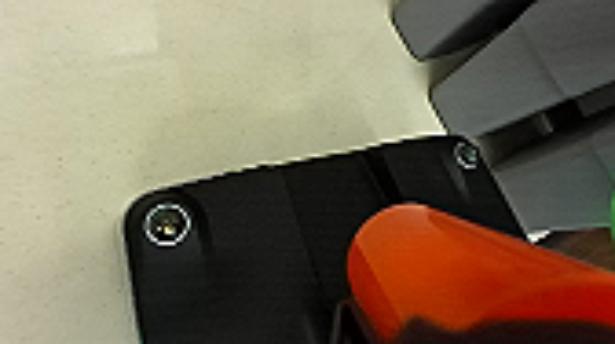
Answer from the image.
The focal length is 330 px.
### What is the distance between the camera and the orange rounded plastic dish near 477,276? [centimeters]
12 centimeters, roughly.

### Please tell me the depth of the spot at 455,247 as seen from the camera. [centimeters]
14 centimeters.

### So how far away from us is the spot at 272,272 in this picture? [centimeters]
Close to 45 centimeters.

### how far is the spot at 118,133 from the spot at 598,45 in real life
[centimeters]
Straight line: 108 centimeters.

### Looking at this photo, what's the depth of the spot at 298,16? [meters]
Depth: 0.99 meters.

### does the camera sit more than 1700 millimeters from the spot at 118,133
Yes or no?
no

